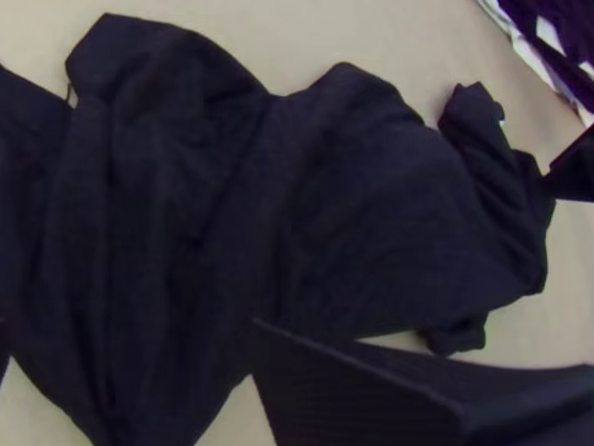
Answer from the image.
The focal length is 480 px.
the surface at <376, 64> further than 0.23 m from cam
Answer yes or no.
yes

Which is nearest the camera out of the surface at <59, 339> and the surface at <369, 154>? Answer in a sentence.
It looks like the surface at <59, 339> is nearer.

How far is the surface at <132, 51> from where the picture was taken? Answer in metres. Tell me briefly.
Approximately 0.277 m.

